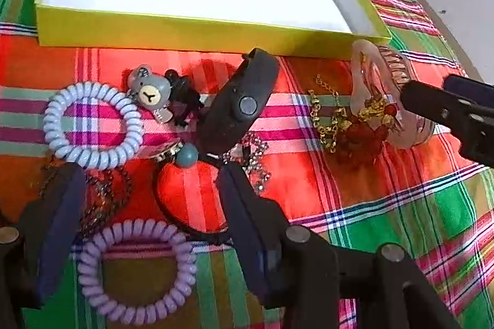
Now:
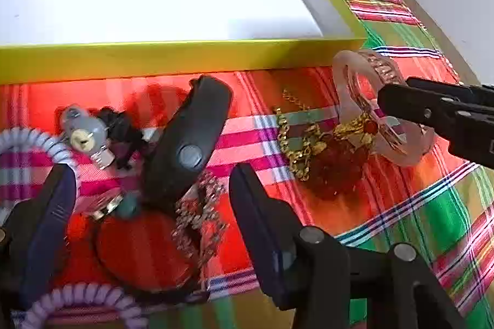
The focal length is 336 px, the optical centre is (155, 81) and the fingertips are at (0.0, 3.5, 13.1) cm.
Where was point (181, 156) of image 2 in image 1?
[241, 105]
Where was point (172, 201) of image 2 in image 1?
[219, 156]
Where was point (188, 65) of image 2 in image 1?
[236, 45]
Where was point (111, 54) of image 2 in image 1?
[176, 26]
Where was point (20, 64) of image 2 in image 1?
[95, 27]
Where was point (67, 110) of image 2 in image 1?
[136, 69]
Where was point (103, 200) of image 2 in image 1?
[164, 148]
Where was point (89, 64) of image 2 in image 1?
[155, 34]
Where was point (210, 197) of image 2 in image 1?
[254, 153]
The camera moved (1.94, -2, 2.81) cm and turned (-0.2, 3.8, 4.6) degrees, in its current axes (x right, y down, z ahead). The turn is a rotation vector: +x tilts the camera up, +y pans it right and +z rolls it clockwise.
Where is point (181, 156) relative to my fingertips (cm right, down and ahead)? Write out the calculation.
In image 1: (241, 105)
Lens distortion: small
With the camera's turn undone = (241, 105) rotated by (0.2, -3.8, -4.6) degrees = (219, 97)
Disparity in y = 97 - 156 = -59 px
Pixels from centre = 97 - 81 = 16 px
Depth = (focal length * move down - pixels from centre * move ahead) / disparity = (336 * (-2) - 16 * 2.81) / (-59) = (-672 - 44.96) / (-59) = -716.96 / (-59) = 12.2 cm
Right of the camera = (x - centre x) * depth / focal length = (181 - 155) * 12.2 / 336 = 0.9 cm
Down from the camera = (y - centre y) * depth / focal length = (156 - 81) * 12.2 / 336 = 2.7 cm
Offset = (right, down, depth) - fingertips = (0.9, 2.7, 12.2) - (0.0, 3.5, 13.1) = (0.9, -0.8, -0.9) cm
Is that point where the fingertips would close? yes
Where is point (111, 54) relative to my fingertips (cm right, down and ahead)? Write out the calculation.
In image 1: (176, 26)
Lens distortion: small
With the camera's turn undone = (176, 26) rotated by (0.2, -3.8, -4.6) degrees = (149, 24)
Disparity in x = 149 - 111 = 38 px
Pixels from centre = 149 - 155 = -6 px
Depth = (focal length * move right - pixels from centre * move ahead) / disparity = (336 * 1.94 - (-6) * 2.81) / 38 = (651.84 - (-16.86)) / 38 = 668.7 / 38 = 17.6 cm
Right of the camera = (x - centre x) * depth / focal length = (111 - 155) * 17.6 / 336 = -2.3 cm
Down from the camera = (y - centre y) * depth / focal length = (54 - 81) * 17.6 / 336 = -1.4 cm
Offset = (right, down, depth) - fingertips = (-2.3, -1.4, 17.6) - (0.0, 3.5, 13.1) = (-2.3, -4.9, 4.5) cm
Is that point where the fingertips would close? no
